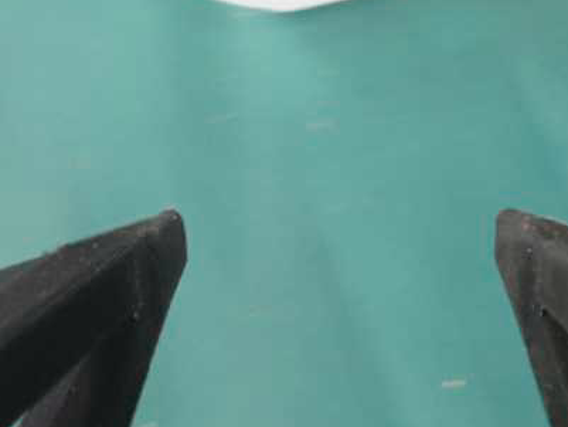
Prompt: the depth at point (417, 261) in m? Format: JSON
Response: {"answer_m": 0.259}

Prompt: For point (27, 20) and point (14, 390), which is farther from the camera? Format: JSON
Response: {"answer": "point (27, 20)"}

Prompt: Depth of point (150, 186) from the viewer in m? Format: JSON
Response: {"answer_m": 0.273}

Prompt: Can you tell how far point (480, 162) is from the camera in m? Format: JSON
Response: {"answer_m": 0.271}

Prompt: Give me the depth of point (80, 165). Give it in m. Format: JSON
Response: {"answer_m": 0.277}

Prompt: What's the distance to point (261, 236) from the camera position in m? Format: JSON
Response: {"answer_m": 0.265}

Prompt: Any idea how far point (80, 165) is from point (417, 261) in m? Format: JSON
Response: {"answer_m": 0.103}

